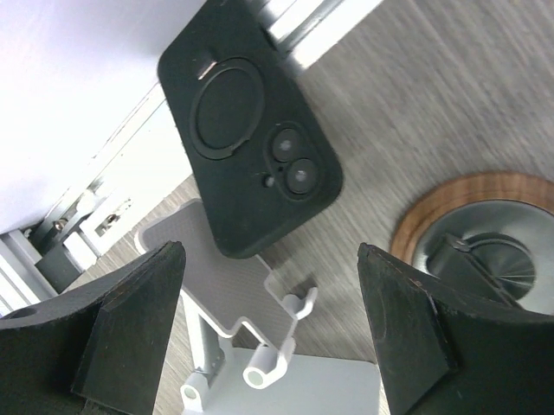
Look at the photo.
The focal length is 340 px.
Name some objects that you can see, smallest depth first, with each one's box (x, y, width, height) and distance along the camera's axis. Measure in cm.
- black round metal base: [412, 200, 142, 115]; 15.3 cm
- round wooden board: [390, 172, 164, 93]; 15.9 cm
- white metal rail: [0, 0, 382, 316]; 26.0 cm

